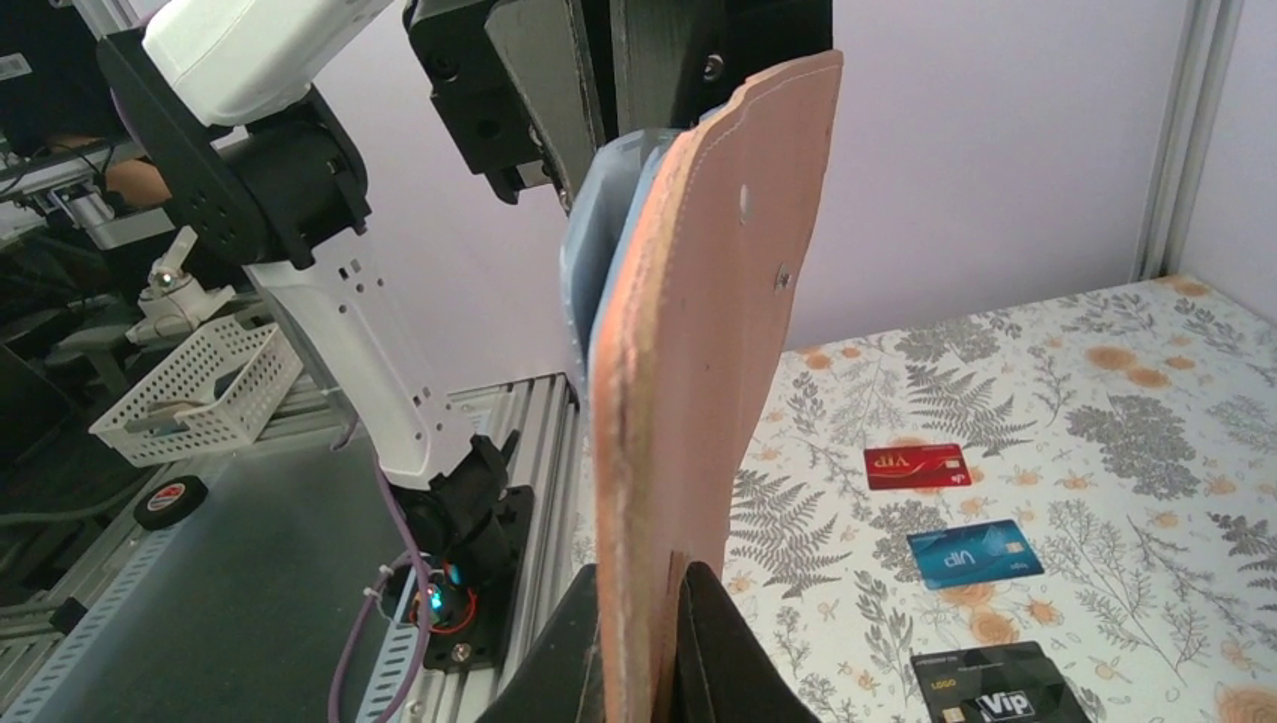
Sweeping sideways from the photo's centre, which direction gets you to the red card at (907, 467) before you hit the edge, left or right? Answer: right
Which way does the blue card at (982, 553) travel if it's shoved inward, toward the photo's middle, left or right? Answer: left
Which side should I shove the red card at (907, 467) from, left or right, so it slides out of the frame across the more distant side edge? Answer: right
